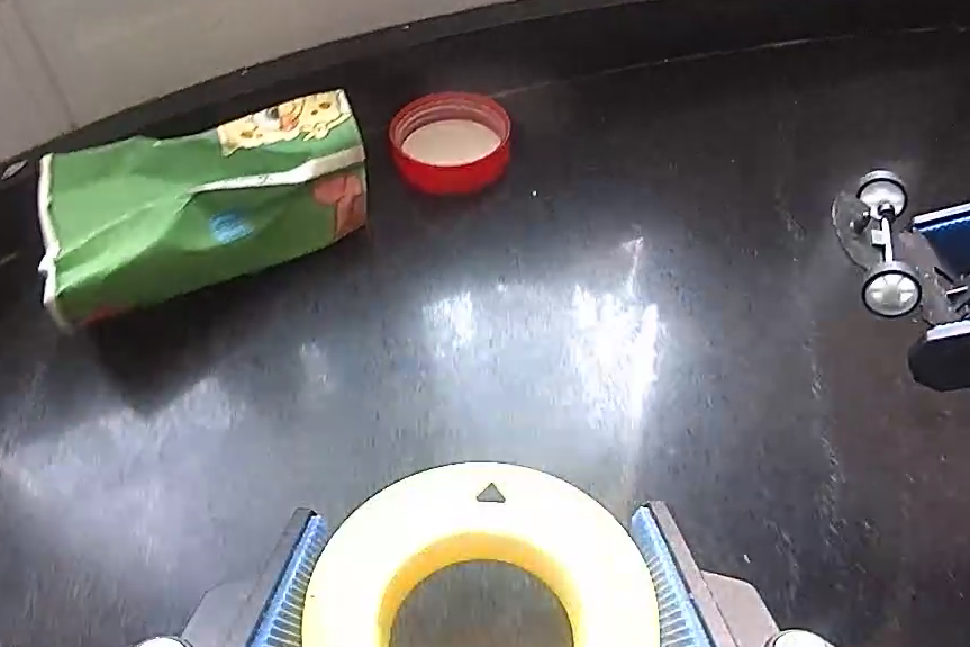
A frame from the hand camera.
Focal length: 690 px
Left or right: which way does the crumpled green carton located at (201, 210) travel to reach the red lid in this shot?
Right.
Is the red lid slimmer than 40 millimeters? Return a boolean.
False
